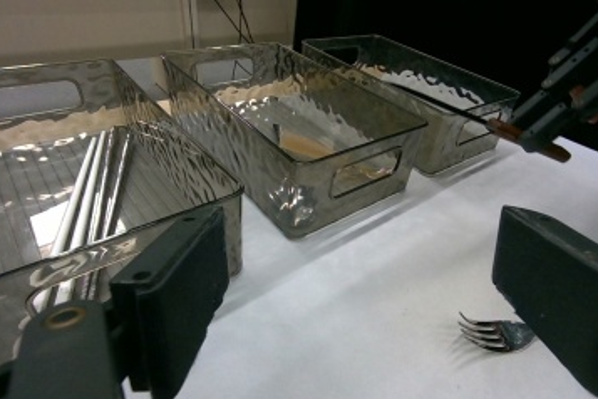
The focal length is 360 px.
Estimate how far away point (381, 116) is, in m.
0.38
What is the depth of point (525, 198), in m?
0.40
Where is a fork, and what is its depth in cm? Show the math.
Position in the image: (501, 336)
Endpoints: (462, 329), (531, 340)
Size in pixels = √((531 − 462)² + (340 − 329)²) = 70 px
Actual size ≈ 4.9 cm
Distance from the camera = focal length × actual size ÷ size in pixels = 360 × 4.9 ÷ 70 = 25.2 cm
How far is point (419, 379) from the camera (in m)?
0.22
